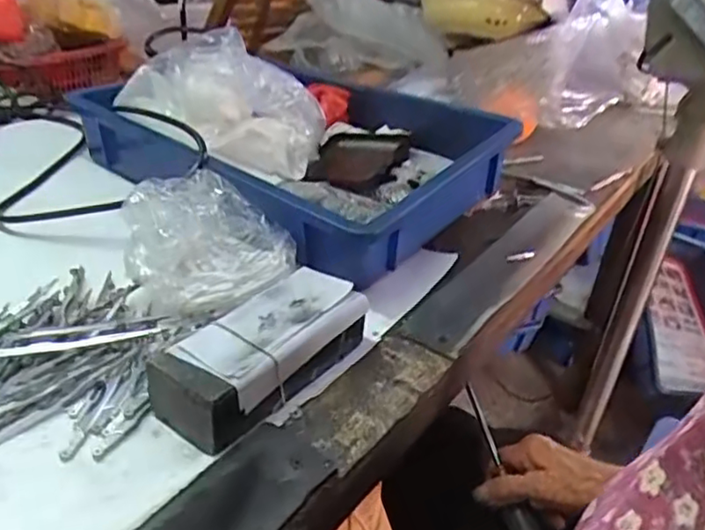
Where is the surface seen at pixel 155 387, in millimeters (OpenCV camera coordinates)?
(-126, 78, 409)

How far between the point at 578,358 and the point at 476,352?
905 mm

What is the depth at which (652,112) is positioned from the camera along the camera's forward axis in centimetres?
113.5

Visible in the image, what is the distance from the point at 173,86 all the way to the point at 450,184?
312mm

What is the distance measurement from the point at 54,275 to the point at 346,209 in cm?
30.9

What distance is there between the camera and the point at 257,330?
42.7 cm

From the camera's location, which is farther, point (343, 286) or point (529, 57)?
point (529, 57)

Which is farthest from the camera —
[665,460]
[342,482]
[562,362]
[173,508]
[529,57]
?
[562,362]

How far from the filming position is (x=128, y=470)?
0.38 m

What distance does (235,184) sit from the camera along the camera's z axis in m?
0.57

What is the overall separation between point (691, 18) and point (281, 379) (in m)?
0.59

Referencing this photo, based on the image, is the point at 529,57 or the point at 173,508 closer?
the point at 173,508

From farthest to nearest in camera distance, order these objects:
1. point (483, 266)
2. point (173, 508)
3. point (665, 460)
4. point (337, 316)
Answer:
point (483, 266) → point (337, 316) → point (173, 508) → point (665, 460)

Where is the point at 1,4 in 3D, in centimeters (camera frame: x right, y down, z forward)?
(-77.6, -57.4, 141.9)

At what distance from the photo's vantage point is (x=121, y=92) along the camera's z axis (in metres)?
0.70

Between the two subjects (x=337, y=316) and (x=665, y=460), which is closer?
(x=665, y=460)

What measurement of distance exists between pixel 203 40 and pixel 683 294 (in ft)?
4.60

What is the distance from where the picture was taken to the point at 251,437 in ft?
1.30

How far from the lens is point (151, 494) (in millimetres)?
359

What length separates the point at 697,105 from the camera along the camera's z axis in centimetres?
79.6

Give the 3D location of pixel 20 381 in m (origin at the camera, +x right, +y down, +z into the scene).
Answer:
(-0.217, 0.076, 0.419)

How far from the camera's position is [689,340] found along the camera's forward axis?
1.56m

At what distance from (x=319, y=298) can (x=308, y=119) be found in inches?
10.84
